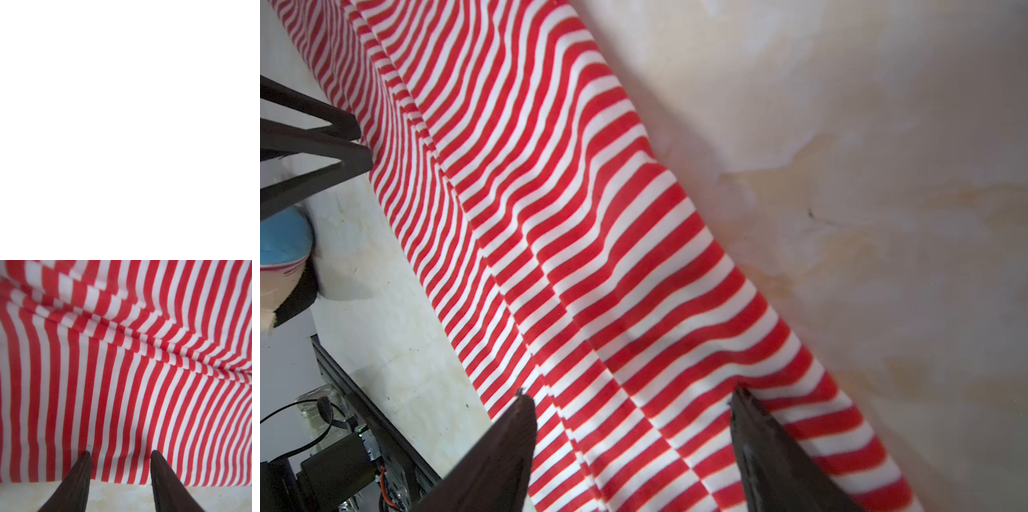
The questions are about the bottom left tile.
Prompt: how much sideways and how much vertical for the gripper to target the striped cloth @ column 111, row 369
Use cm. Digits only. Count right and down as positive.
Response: [-0.4, -5.7]

